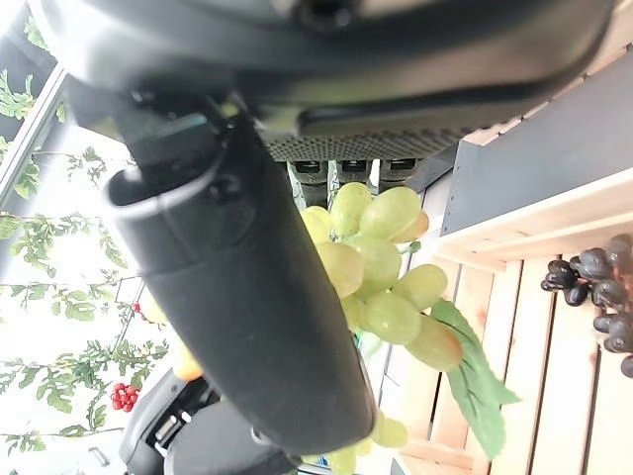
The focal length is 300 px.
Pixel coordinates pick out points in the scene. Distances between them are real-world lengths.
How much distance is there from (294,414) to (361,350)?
0.07 m

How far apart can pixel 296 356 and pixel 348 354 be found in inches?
0.68

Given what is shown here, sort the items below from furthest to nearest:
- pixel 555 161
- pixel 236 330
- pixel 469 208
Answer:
pixel 469 208, pixel 555 161, pixel 236 330

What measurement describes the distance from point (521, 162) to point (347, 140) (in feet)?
2.05

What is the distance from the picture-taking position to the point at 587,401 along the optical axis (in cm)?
31.2

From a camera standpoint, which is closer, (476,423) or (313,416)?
(313,416)

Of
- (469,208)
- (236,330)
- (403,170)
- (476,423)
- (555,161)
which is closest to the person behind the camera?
(236,330)

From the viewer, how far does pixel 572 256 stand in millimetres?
369

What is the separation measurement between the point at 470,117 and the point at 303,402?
2.82 inches

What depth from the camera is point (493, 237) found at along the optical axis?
0.41 m

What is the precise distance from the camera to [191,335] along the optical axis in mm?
61

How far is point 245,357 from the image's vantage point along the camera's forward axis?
0.211 feet

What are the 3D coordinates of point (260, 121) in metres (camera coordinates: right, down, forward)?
(-0.010, -0.023, 0.055)

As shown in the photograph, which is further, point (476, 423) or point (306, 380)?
point (476, 423)

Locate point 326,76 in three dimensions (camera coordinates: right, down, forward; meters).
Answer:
(0.002, -0.026, 0.046)

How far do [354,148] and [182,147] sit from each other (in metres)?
0.04

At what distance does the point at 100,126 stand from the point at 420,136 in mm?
60

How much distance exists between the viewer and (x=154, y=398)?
16.6cm

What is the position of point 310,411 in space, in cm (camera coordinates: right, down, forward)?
(-0.2, 4.2, 7.5)

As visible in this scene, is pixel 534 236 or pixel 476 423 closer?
pixel 476 423

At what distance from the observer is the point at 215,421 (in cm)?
14.9

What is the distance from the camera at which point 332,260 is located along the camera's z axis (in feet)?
0.33

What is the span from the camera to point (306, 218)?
139 mm
